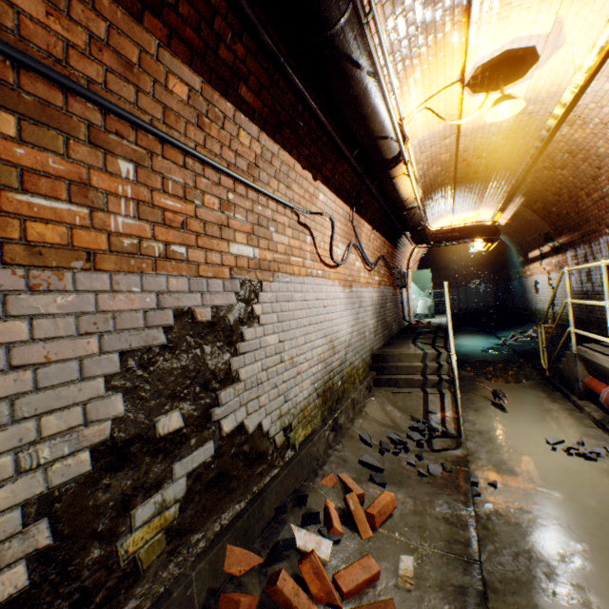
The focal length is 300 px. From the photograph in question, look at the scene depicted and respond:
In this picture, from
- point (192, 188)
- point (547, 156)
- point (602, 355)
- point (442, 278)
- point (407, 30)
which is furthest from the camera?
point (442, 278)

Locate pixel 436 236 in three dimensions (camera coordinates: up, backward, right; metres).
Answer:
(2.09, -9.36, 4.05)

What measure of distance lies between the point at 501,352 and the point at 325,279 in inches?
326

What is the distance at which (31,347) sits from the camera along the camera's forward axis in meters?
1.13

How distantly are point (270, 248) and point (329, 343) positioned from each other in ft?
5.56

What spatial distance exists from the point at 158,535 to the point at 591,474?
4.12m

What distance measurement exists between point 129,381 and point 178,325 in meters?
0.39

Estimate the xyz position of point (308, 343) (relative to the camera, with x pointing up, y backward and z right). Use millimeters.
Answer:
(-435, -3352, 47)

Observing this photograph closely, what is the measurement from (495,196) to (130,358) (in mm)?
10705

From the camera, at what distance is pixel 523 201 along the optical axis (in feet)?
28.6

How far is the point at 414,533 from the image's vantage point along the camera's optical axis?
2416 millimetres

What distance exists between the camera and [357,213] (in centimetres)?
506

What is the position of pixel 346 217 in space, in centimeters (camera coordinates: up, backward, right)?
(133, -466, 65)

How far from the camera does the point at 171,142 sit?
168cm

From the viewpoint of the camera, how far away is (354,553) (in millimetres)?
2178

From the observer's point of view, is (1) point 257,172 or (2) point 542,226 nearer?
(1) point 257,172

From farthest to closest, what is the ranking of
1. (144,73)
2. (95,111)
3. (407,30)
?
(407,30) > (144,73) > (95,111)

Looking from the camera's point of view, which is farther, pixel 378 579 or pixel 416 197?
pixel 416 197

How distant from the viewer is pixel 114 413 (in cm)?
134

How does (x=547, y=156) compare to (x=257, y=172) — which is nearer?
(x=257, y=172)

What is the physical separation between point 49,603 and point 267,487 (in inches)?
53.7

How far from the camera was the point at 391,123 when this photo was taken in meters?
2.63

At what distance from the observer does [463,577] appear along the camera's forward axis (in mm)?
2035
